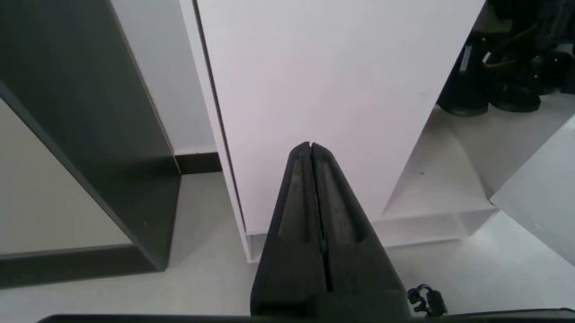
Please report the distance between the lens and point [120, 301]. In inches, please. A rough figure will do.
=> Somewhere near 18 inches.
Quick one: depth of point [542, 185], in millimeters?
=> 370 millimeters or so.
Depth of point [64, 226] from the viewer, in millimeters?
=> Close to 338 millimeters.
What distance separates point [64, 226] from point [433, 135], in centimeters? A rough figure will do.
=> About 57 centimeters, straight-line.
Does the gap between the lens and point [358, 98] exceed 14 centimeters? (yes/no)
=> yes
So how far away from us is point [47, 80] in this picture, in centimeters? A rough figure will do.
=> Estimated at 24 centimeters.
